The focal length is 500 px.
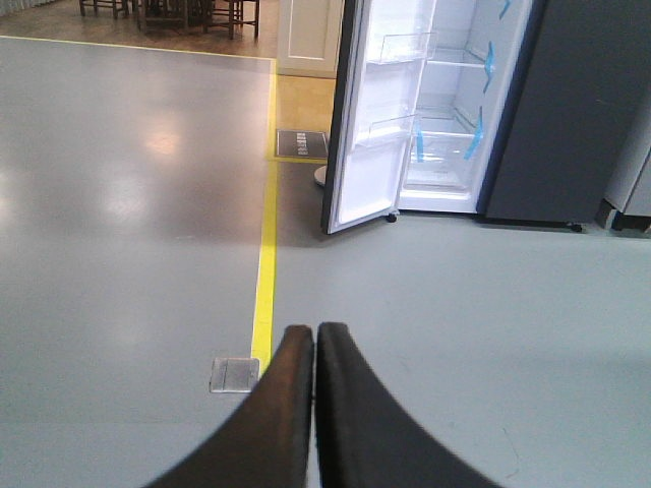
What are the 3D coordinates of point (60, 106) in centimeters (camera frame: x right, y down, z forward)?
(-150.1, -69.9, 300.6)

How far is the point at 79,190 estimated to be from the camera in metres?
2.11

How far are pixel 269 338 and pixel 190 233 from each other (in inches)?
25.11

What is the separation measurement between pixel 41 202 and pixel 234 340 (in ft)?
3.66

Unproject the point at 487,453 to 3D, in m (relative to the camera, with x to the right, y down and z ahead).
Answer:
(0.397, 0.525, 1.151)

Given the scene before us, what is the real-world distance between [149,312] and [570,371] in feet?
3.95

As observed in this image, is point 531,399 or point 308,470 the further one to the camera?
point 531,399

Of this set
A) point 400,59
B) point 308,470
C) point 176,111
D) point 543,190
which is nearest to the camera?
point 308,470

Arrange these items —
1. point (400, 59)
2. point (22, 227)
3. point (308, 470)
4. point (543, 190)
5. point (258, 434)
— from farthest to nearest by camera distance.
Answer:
point (543, 190)
point (22, 227)
point (400, 59)
point (308, 470)
point (258, 434)

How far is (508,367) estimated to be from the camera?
4.588 ft

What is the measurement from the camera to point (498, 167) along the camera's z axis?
78.85 inches

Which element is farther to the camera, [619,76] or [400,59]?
[619,76]

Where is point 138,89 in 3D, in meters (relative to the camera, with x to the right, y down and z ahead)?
(-1.192, -0.915, 3.452)

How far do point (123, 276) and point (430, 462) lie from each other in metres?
1.68

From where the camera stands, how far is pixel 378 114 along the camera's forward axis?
1.74m

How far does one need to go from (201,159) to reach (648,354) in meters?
1.98

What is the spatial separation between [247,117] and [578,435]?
2502 mm

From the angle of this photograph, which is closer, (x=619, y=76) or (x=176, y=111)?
(x=619, y=76)

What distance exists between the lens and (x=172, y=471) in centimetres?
6.6

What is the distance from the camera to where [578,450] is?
3.861 feet

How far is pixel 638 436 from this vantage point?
1225mm

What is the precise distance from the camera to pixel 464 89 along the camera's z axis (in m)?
2.27

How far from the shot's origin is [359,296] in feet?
5.33
